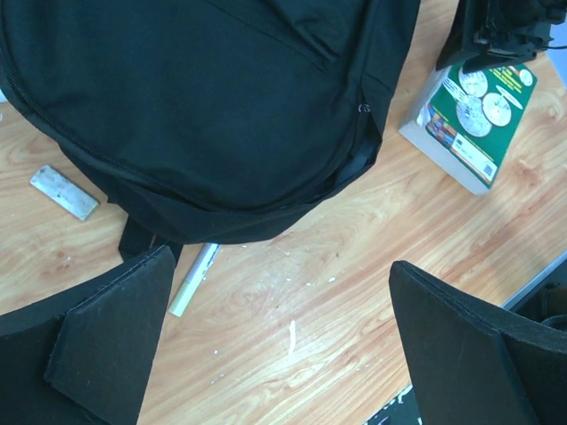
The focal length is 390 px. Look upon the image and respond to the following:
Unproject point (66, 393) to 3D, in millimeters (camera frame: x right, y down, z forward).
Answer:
(-45, 37, 78)

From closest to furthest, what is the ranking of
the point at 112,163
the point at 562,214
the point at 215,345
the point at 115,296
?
the point at 115,296, the point at 112,163, the point at 215,345, the point at 562,214

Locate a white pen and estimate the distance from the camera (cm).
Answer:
(193, 278), 34.6 cm

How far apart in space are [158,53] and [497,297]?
44.5cm

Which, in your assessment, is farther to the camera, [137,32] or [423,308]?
[137,32]

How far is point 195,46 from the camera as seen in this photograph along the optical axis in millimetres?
305

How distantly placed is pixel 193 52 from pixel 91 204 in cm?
15.4

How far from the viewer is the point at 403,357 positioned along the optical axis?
40.3cm

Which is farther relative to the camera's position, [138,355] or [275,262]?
[275,262]

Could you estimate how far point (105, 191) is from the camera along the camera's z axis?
305 mm

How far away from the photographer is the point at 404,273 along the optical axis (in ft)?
0.43

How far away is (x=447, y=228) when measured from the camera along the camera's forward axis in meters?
0.45

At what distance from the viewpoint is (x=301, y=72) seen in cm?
34.0

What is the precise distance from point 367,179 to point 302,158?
0.451 feet

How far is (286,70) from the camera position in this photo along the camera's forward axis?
33.4cm

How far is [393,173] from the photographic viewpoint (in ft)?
1.46

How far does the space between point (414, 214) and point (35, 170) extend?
38.4 cm

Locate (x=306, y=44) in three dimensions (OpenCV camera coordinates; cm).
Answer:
(2.0, -14.8, 34.2)
